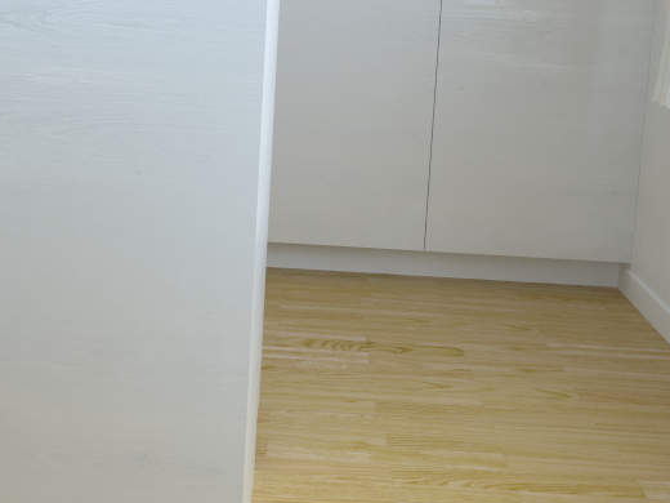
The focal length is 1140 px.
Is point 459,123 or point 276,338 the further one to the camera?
point 459,123

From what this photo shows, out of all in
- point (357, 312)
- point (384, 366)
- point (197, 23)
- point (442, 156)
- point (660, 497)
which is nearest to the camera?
point (197, 23)

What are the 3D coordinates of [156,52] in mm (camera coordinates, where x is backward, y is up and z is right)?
(-1441, 255, -229)

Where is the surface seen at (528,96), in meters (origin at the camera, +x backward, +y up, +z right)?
(-3.27, 0.44, 0.55)

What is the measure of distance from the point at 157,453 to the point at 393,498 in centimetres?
62

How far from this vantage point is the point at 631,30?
10.6 ft

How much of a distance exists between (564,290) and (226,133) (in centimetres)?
214

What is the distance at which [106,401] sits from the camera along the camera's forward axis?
5.12 ft

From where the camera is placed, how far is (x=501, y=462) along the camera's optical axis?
2.26 m

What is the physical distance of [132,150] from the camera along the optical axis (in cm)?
147

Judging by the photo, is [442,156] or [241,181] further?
[442,156]

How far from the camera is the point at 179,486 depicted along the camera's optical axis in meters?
1.59

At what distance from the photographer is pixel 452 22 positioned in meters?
3.21

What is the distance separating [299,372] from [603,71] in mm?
1306

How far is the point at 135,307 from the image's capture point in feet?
5.01

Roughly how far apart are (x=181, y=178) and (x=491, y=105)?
193 cm

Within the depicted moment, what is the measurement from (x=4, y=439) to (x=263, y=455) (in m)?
0.72

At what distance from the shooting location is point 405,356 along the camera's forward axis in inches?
110

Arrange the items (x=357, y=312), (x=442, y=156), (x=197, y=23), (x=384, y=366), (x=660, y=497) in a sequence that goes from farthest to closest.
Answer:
(x=442, y=156), (x=357, y=312), (x=384, y=366), (x=660, y=497), (x=197, y=23)

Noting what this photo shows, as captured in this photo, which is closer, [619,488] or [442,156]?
[619,488]

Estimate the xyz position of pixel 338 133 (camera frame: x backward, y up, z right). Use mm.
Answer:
(-3285, 340, 10)

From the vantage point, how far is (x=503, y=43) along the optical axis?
10.6 ft

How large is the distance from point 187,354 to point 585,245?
6.77ft
